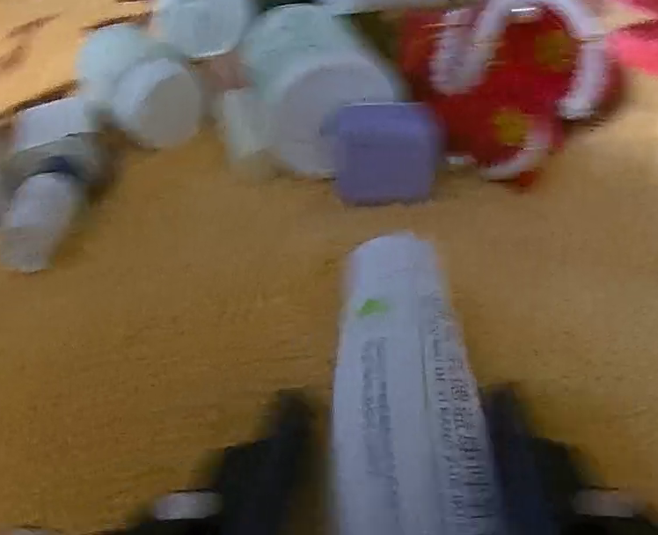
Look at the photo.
Prompt: Not the pixel distance, the real one: how far is the point at x=305, y=230 from the point at x=226, y=529, in inches? No need to be exact.
Response: 4 inches

Prompt: What's the 3D distance the purple cap at x=383, y=154 to the point at x=54, y=264, in inches? No need to be exact.
Response: 4 inches

Prompt: closest to cam between the purple cap at x=383, y=154 and the point at x=392, y=409?
Response: the point at x=392, y=409

Prompt: The point at x=536, y=97 to the point at x=392, y=409, how far, in inches? No need to be exact.
Response: 5 inches

